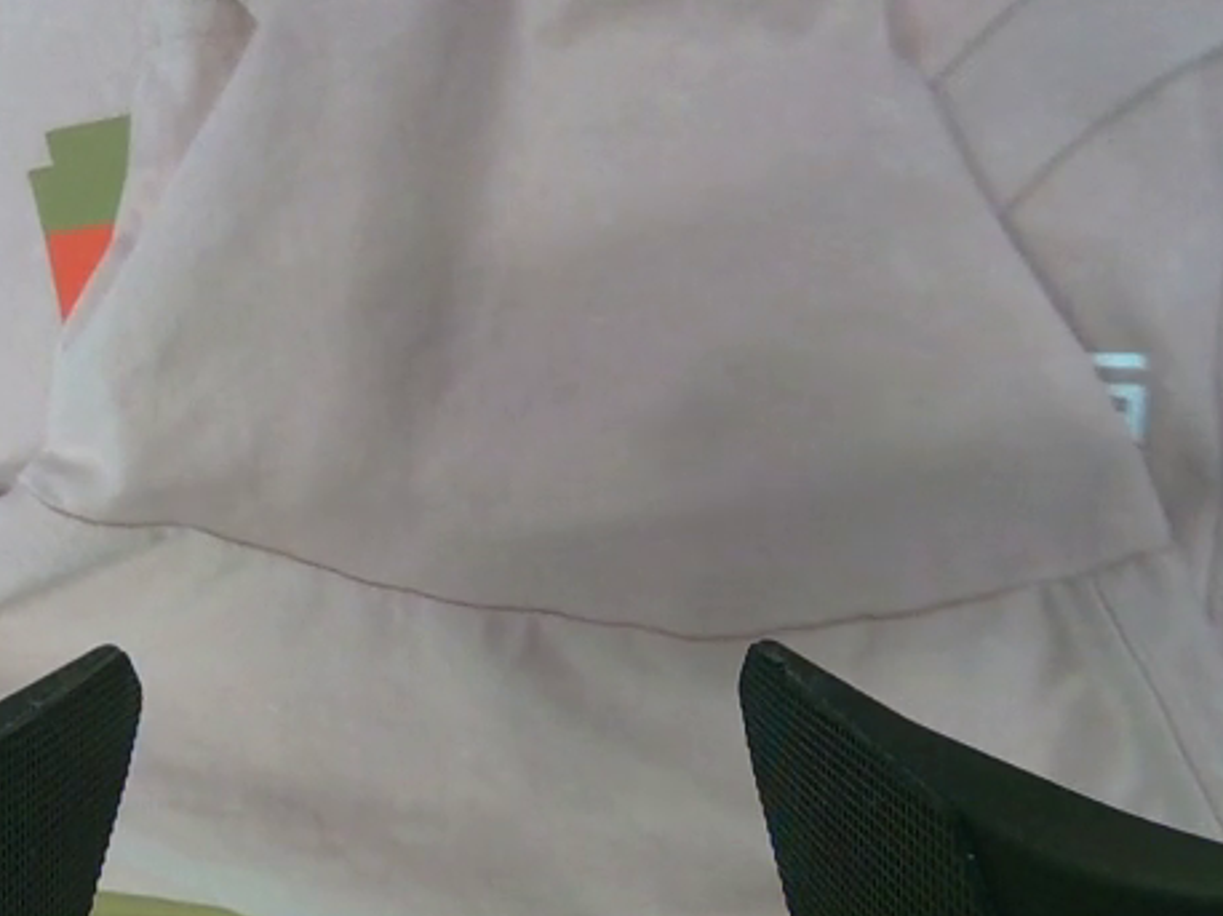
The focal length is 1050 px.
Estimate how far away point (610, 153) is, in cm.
18.5
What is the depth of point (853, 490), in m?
0.19
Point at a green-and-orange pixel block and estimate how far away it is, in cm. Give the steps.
Location: (89, 198)
Endpoints: (56, 301), (85, 125)
Span in the image = √((85 - 56)² + (301 - 125)²) = 178 px
Real span ≈ 3.8 cm
Distance = focal length × real span / span in the image = 1050 × 3.8 / 178 = 22.4 cm
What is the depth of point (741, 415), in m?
0.19
